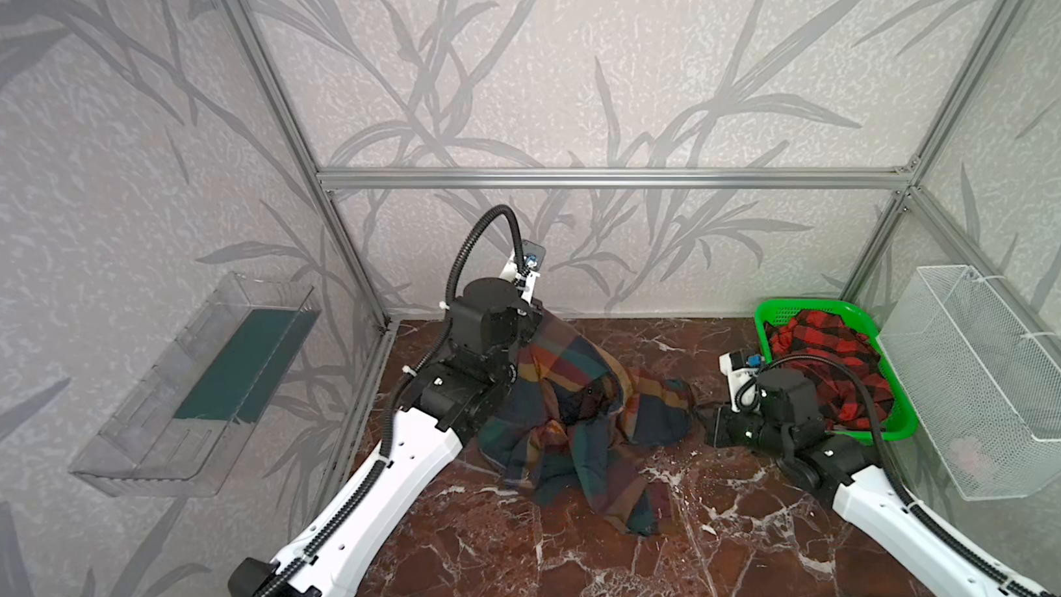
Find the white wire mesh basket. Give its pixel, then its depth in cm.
(983, 415), 80.7 cm
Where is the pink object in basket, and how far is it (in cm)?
(967, 453), 75.6 cm
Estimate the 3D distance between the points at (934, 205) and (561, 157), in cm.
74.0
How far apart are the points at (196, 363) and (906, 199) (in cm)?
130.1
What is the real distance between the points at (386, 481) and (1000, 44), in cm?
110.6
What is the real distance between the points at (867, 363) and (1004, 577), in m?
0.682
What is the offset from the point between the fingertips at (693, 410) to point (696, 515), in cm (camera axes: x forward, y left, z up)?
10.4, -2.9, -21.0
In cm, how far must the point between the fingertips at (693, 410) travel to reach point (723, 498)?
24.6
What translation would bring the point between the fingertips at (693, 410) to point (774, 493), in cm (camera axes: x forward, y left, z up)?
13.5, -18.9, -17.7
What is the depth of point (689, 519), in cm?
91.0
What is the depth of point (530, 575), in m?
0.843
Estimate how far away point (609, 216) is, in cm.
107.1
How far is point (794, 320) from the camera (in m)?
1.162
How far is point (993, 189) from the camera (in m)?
0.811
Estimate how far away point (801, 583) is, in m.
0.842
